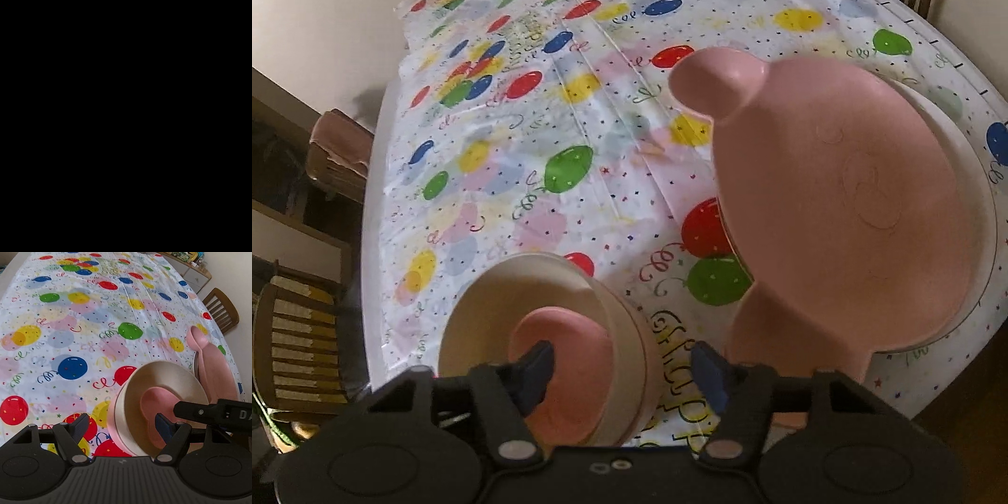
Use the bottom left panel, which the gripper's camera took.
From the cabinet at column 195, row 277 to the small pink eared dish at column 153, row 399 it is one hundred thirty-one centimetres.
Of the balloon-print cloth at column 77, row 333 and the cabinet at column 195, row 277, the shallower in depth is the balloon-print cloth.
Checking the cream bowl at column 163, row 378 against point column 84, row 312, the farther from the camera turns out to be point column 84, row 312.
